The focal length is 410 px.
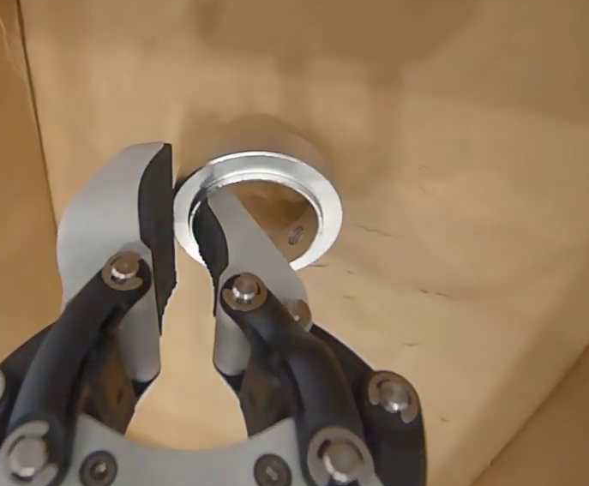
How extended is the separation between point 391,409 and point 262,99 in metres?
0.084

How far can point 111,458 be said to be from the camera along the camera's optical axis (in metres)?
0.062

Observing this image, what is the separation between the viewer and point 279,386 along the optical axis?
81mm

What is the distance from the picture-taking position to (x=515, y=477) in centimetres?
18.5

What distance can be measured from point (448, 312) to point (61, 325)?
4.91 inches

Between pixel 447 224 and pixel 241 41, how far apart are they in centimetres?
8.1

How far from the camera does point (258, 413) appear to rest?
0.288ft

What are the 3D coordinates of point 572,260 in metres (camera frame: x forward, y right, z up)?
(0.138, 0.079, -0.004)

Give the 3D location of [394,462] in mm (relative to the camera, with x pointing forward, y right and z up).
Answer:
(75, 15, -35)

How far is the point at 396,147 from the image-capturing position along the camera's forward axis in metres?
0.124

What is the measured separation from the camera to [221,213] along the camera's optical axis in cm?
11.0

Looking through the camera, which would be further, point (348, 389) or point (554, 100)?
point (554, 100)

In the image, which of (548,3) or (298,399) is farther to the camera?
(548,3)

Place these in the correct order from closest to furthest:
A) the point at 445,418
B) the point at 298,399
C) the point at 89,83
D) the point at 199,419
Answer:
the point at 298,399 → the point at 89,83 → the point at 445,418 → the point at 199,419

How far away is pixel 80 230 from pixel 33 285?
0.350ft

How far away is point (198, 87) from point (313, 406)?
0.092 meters

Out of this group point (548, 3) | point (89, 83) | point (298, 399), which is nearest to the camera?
point (298, 399)

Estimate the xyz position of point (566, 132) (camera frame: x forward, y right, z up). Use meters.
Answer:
(0.117, 0.068, 0.028)

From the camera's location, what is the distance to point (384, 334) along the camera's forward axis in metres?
0.166

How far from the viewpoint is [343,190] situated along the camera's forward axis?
13.4cm

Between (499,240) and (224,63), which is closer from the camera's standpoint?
(224,63)

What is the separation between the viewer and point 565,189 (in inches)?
4.95

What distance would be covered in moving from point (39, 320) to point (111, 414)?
0.132 meters
